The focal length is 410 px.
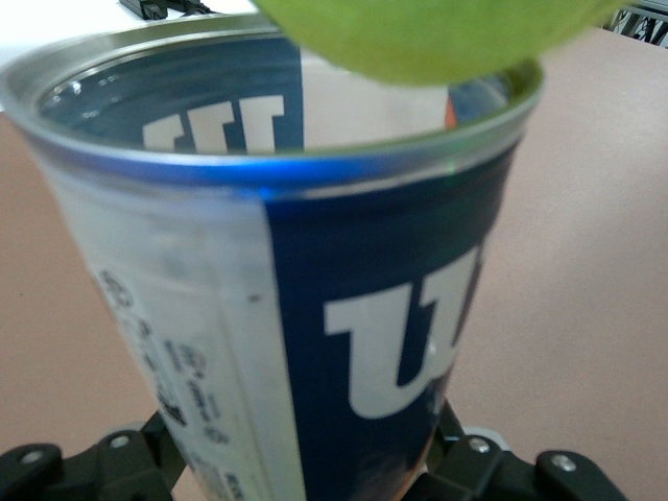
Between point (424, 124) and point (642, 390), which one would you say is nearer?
point (424, 124)

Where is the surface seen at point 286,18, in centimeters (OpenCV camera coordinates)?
(-1.4, -6.3, 10.7)

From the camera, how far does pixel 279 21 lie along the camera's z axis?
110 mm

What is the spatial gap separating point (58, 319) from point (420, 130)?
25.7 cm

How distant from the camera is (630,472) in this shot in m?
0.226

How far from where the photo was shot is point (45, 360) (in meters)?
0.240

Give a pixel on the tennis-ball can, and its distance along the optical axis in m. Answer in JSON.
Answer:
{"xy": [314, 293], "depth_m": 0.069}

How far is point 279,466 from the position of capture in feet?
0.287

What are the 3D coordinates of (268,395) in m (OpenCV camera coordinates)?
(-0.013, 0.027, 0.077)

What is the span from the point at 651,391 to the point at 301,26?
306mm

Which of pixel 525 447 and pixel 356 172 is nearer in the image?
pixel 356 172

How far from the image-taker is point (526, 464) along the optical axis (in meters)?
0.108

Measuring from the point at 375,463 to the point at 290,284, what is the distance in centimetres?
5.7

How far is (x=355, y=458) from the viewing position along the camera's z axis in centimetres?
9.1

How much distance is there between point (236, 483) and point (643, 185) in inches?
20.45

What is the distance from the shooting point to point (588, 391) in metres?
0.258

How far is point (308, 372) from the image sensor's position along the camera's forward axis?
0.076 m

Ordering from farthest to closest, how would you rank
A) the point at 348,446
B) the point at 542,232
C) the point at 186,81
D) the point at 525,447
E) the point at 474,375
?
1. the point at 542,232
2. the point at 474,375
3. the point at 525,447
4. the point at 186,81
5. the point at 348,446
